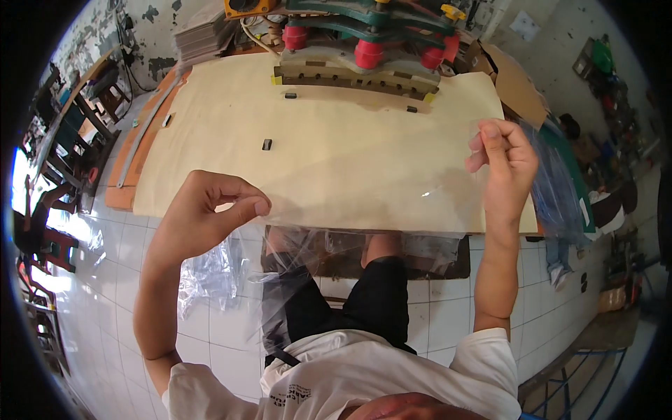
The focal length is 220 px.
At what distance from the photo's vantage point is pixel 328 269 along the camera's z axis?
1134 mm

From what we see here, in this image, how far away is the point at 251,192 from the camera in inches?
7.67

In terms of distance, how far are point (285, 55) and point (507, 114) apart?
592 millimetres

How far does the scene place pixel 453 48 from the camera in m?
0.466

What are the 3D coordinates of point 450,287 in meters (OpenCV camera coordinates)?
(0.650, 0.442, 1.178)

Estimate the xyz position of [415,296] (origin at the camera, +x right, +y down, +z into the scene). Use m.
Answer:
(0.398, 0.457, 1.136)

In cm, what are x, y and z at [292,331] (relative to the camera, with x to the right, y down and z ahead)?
(-13.9, 30.3, 49.9)

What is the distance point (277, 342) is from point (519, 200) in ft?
1.685

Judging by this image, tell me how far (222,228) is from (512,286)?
39.9cm

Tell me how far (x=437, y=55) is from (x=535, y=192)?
43.1 centimetres

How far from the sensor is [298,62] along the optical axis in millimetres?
277

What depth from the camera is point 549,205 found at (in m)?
0.386

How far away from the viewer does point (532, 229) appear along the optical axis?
1.257 feet

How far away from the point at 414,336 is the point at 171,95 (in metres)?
1.539

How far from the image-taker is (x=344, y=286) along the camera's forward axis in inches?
44.46

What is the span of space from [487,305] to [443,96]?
516 mm

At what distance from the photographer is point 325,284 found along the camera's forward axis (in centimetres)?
112.0

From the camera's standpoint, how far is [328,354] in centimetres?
39.7
